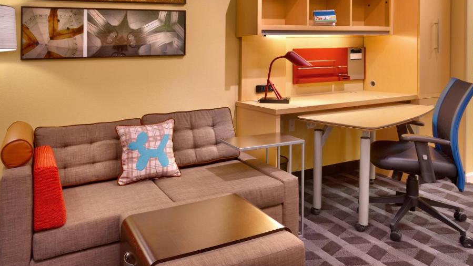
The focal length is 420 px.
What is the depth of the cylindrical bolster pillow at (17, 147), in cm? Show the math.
Edges: (21, 121), (14, 167)
Physical span ≈ 23.6 cm
Span in the image = √((21 − 14)² + (167 − 121)²) = 47 px
Depth = focal length × physical span / span in the image = 420 × 23.6 / 47 = 210.9 cm
